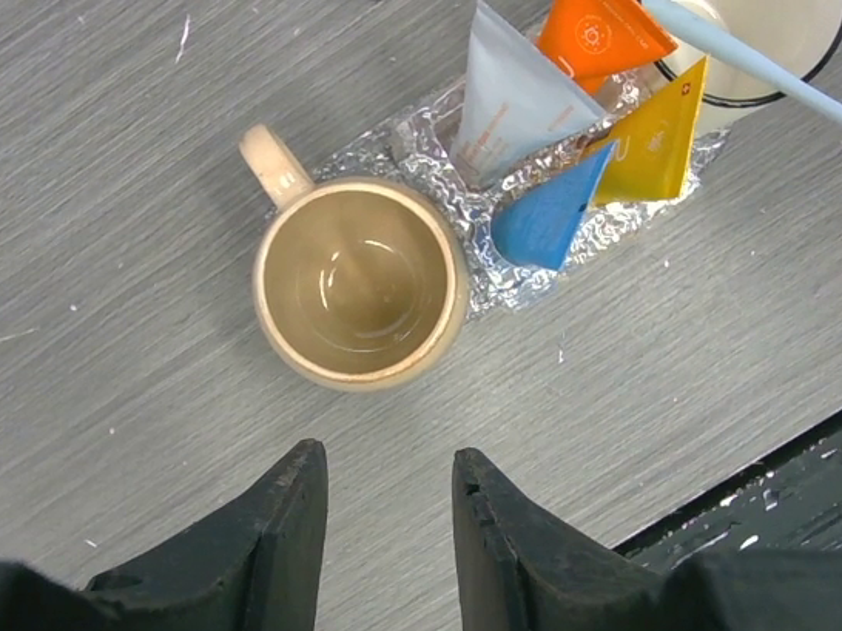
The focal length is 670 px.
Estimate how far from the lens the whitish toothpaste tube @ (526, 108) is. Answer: 21.9cm
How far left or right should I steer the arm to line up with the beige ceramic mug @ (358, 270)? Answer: 1.9cm to the left
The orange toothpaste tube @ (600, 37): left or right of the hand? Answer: right
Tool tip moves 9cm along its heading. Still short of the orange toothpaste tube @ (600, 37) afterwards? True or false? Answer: true
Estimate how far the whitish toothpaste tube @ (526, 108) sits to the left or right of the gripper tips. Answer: 4.5cm to the right
